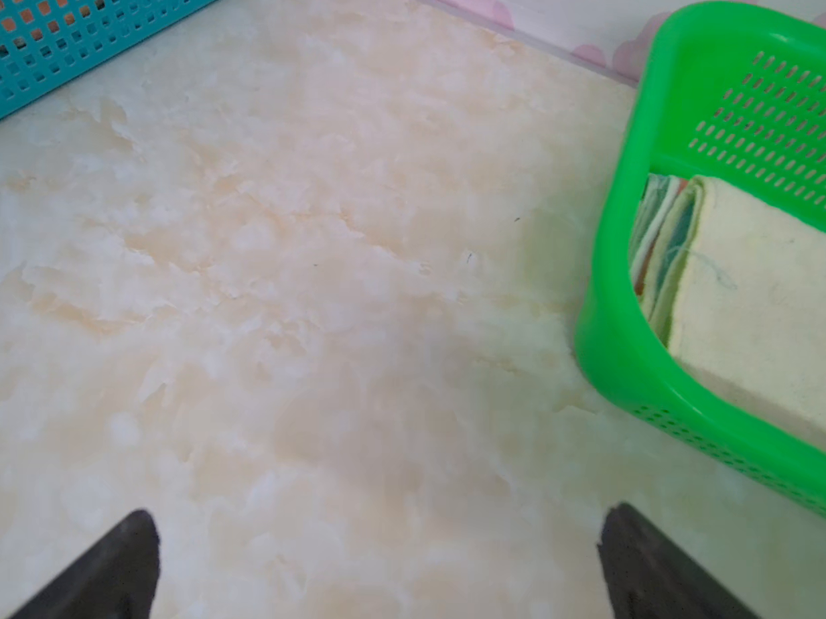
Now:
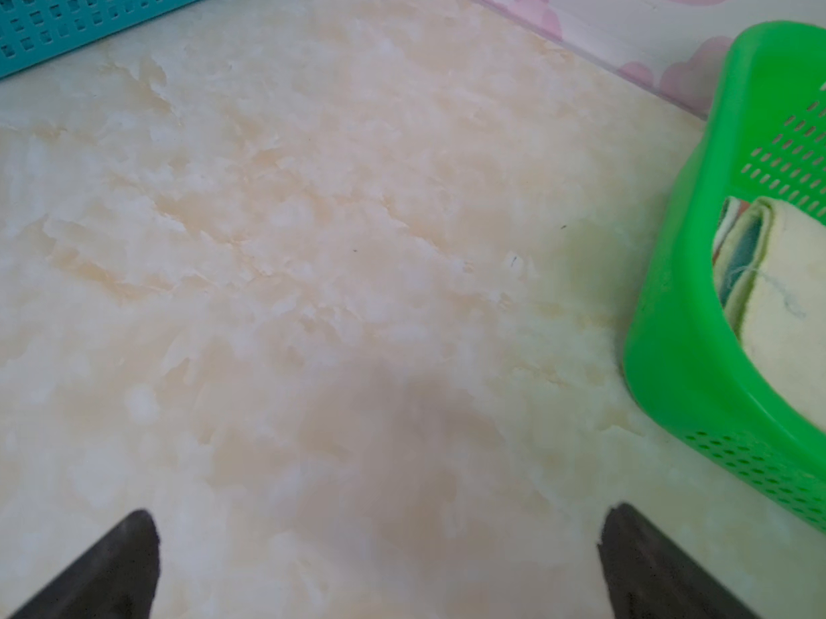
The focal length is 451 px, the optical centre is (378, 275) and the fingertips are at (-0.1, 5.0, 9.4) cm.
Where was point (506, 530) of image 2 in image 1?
[468, 513]
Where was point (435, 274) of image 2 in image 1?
[393, 279]
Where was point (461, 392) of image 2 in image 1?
[422, 389]
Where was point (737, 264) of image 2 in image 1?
[674, 244]
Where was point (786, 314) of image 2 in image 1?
[719, 288]
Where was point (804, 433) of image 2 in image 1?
[713, 407]
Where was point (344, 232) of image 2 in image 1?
[305, 248]
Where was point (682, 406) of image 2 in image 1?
[622, 384]
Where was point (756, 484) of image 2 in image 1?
[702, 449]
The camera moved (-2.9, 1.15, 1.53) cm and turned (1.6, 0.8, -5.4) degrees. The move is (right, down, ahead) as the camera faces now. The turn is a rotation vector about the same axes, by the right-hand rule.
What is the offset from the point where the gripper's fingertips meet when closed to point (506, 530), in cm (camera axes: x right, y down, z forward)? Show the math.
Match in image 1: (468, 513)
Lens distortion: small
Corrected for the turn = (468, 513) rotated by (-1.6, -0.8, 5.4) degrees = (439, 536)
Disparity in x = 439 - 506 = -67 px
Pixels from centre = 439 - 378 = 61 px
Depth = (focal length * move right - pixels from centre * move ahead) / disparity = (451 * (-2.9) - 61 * 1.53) / (-67) = (-1307.9 - 93.33) / (-67) = -1401.23 / (-67) = 20.9 cm
Right of the camera ≈ 5.9 cm
Down from the camera ≈ 11.1 cm
From the fingertips = (right, down, depth) - fingertips = (5.9, 11.1, 20.9) - (-0.1, 5.0, 9.4) = (6.0, 6.1, 11.5) cm
Between the fingers? no
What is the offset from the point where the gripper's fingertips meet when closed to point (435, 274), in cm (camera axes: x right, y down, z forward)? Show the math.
Match in image 1: (393, 279)
Lens distortion: small
Corrected for the turn = (393, 279) rotated by (-1.6, -0.8, 5.4) degrees = (386, 293)
Disparity in x = 386 - 435 = -49 px
Pixels from centre = 386 - 378 = 8 px
Depth = (focal length * move right - pixels from centre * move ahead) / disparity = (451 * (-2.9) - 8 * 1.53) / (-49) = (-1307.9 - 12.24) / (-49) = -1320.14 / (-49) = 26.9 cm
Right of the camera = (x - centre x) * depth / focal length = (435 - 378) * 26.9 / 451 = 3.4 cm
Down from the camera = (y - centre y) * depth / focal length = (274 - 275) * 26.9 / 451 = -0.1 cm
From the fingertips = (right, down, depth) - fingertips = (3.4, -0.1, 26.9) - (-0.1, 5.0, 9.4) = (3.5, -5.1, 17.5) cm
Between the fingers? no
